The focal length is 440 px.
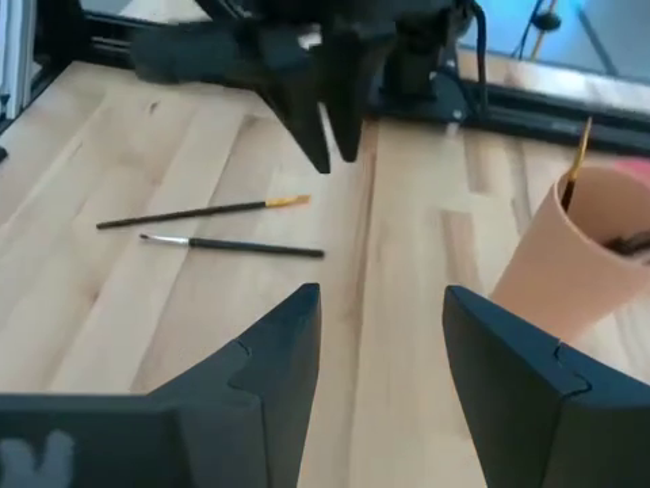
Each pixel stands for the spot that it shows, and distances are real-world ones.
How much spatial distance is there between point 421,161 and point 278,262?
0.189 m

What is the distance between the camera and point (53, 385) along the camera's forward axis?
0.887 feet

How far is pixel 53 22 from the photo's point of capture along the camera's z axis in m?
0.449

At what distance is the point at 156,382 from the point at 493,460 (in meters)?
0.245

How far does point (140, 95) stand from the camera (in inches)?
17.93

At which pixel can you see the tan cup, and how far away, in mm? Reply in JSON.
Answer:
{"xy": [582, 250], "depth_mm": 213}

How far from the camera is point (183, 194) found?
37.7 centimetres

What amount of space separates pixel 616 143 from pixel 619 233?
0.893 feet

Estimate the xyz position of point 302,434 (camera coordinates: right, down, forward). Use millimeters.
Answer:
(-4, 38, 87)

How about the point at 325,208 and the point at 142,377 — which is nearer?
the point at 142,377

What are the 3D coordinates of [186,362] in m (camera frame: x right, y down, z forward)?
(-0.089, 0.076, 0.287)

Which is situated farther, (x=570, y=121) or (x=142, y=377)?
(x=570, y=121)

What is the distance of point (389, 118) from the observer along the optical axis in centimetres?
47.4

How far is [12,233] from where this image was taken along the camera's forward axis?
1.104 feet

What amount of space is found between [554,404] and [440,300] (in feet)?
0.928

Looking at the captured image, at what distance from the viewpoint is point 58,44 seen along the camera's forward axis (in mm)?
464

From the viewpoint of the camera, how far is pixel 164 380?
0.278 meters

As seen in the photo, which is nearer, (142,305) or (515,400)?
(515,400)
